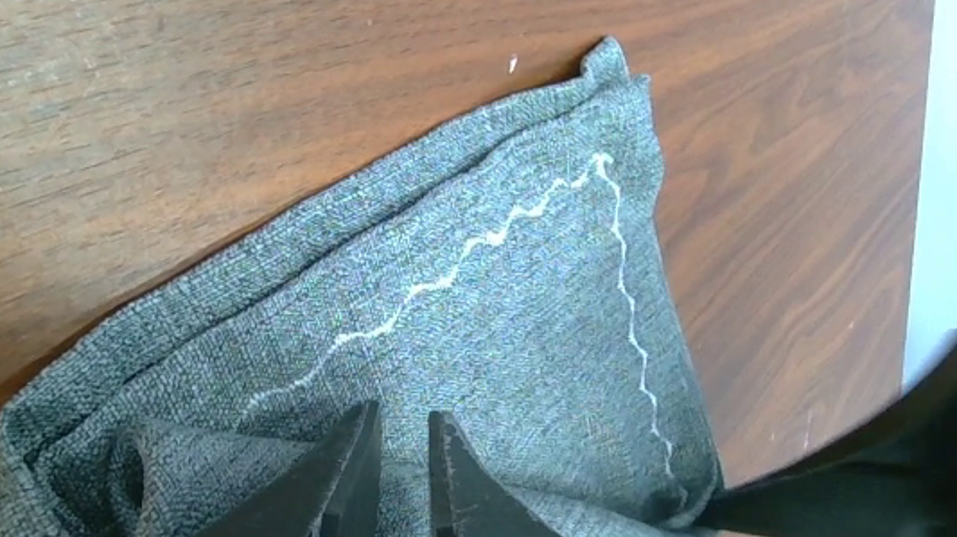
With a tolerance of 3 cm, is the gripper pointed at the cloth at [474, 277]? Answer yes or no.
Yes.
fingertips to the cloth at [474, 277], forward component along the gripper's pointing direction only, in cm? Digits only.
4.4
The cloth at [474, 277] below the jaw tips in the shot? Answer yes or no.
No.
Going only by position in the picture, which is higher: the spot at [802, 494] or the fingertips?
The fingertips.
